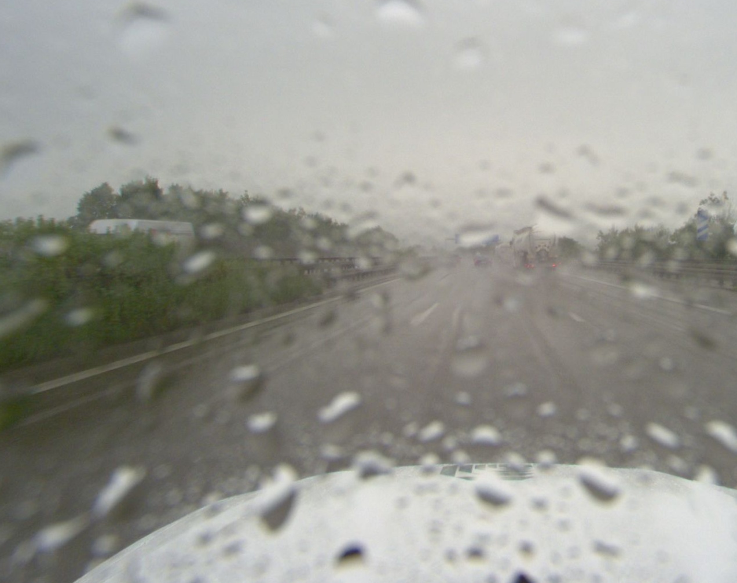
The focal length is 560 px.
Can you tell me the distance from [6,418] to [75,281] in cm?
240

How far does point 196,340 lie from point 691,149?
25.2 m

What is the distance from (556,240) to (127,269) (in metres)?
33.4

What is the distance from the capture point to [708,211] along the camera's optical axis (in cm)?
2419

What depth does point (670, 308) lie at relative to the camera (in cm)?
2654

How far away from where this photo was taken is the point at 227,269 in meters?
16.1

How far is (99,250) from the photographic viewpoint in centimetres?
1171

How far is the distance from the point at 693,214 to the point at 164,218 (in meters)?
45.2

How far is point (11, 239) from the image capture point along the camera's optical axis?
1244 cm

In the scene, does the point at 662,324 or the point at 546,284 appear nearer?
the point at 662,324

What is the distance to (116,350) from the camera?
10498 mm

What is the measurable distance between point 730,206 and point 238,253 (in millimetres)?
22857

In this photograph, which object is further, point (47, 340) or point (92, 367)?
point (92, 367)

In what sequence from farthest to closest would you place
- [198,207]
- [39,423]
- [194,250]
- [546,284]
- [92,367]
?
1. [198,207]
2. [546,284]
3. [194,250]
4. [92,367]
5. [39,423]

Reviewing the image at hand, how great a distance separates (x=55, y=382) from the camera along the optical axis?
802 centimetres

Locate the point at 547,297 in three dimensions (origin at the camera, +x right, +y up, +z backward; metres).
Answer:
(13.37, -0.40, -39.69)

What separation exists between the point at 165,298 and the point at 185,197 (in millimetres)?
54535

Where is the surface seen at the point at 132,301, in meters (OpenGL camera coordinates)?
(-4.00, -0.12, -11.05)

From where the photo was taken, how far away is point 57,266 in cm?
1030

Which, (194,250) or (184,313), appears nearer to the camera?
(184,313)

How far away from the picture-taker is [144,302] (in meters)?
11.2

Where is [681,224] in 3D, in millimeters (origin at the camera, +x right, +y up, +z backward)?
(16131, 3372, -26133)

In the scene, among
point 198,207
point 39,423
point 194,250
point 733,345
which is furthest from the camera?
point 198,207
